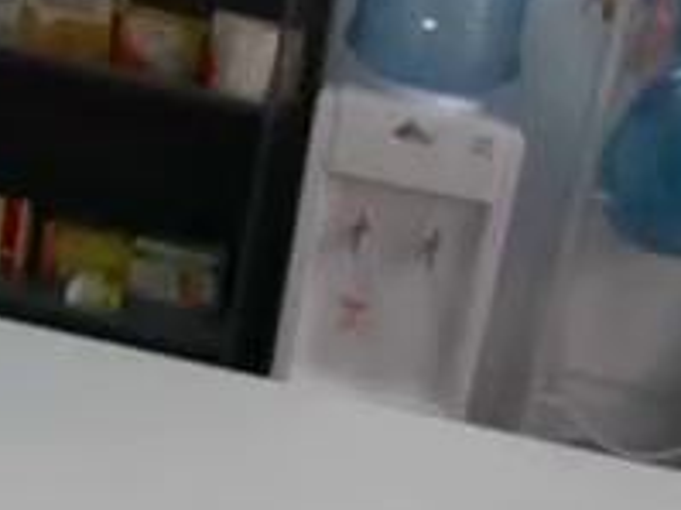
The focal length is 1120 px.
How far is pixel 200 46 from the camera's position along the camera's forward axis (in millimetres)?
1862

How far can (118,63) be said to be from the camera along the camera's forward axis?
73.95 inches

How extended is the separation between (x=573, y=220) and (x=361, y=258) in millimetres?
322

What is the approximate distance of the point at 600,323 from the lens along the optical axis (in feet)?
6.47

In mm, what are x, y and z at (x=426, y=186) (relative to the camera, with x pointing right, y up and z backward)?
(122, 94, -1577)

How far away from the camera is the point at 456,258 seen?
1.62 metres

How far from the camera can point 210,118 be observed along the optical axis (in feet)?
6.39

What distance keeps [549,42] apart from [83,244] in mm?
857

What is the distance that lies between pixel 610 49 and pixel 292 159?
571 mm

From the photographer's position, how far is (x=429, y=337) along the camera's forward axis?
5.473 feet

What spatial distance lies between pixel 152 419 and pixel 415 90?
1.11 m

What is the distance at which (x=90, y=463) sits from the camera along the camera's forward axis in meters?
0.55

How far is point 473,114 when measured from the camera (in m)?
1.65

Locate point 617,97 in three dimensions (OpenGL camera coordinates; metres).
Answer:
(0.404, 0.226, -1.627)

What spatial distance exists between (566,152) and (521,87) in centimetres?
14.4

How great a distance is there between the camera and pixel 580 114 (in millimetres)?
1880

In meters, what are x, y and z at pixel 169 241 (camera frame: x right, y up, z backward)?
(-0.290, 0.021, -1.951)
